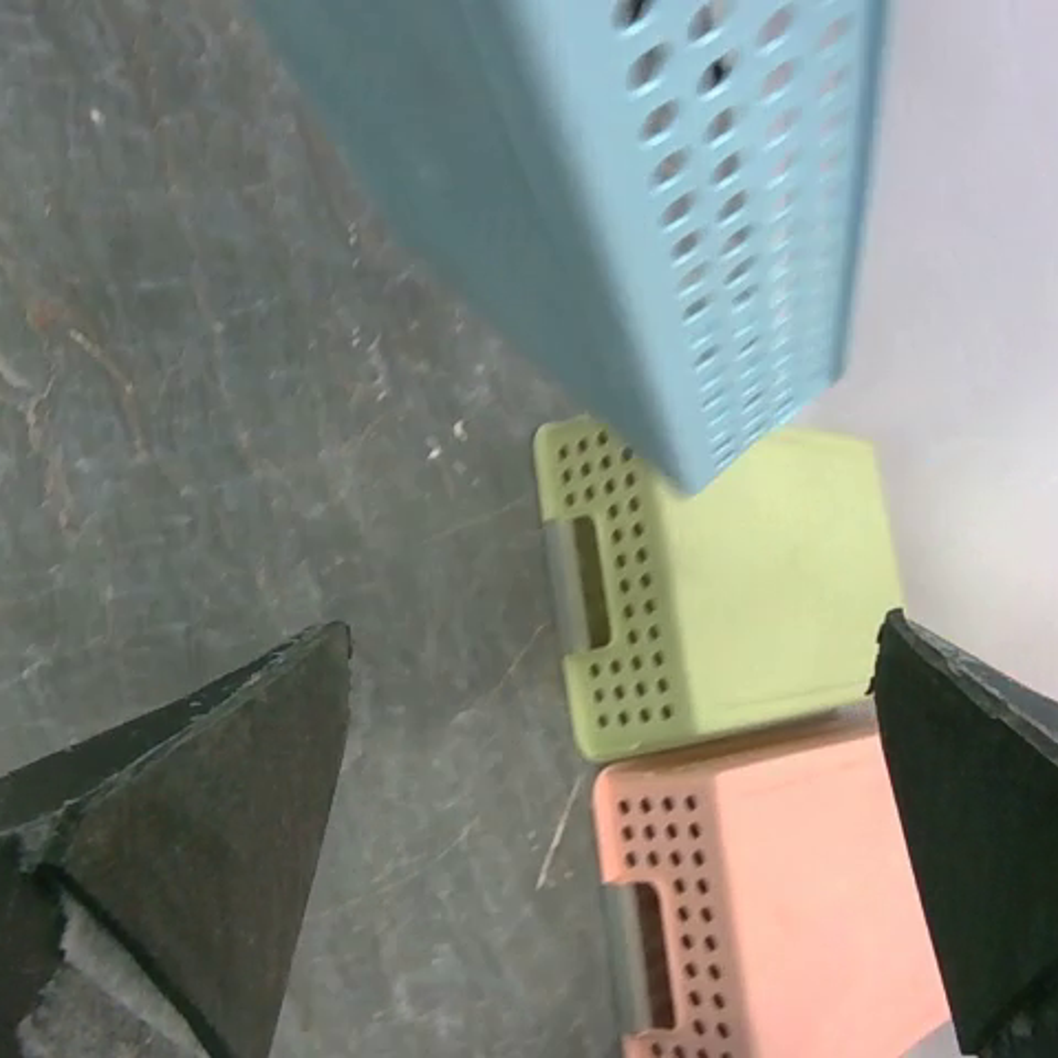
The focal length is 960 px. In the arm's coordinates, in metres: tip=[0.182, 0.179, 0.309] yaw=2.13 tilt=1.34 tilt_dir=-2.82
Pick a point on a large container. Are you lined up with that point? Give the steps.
Large container: pixel (609, 148)
Going straight down, the gripper lands at: (20, 776)
Gap right in the picture ≈ 0.002 m
Gap up in the picture ≈ 0.100 m
Picture right, in the arm's axes = (cos(yaw), sin(yaw)) = (cos(2.13), sin(2.13)) = (-0.531, 0.848)
Picture up, in the arm's axes = (-sin(yaw), cos(yaw)) = (-0.848, -0.531)
Move = gap right · picture right + gap up · picture up = 0.002 · (-0.531, 0.848) + 0.100 · (-0.848, -0.531) = (-0.086, -0.051) m
Target = tip + move = (0.182, 0.179) + (-0.086, -0.051) = (0.096, 0.128) m
Length of the move = √((-0.086)² + (-0.051)²) = 0.100 m
Lined up (within 0.02 m)? 0.100 ≥ 0.02, so no
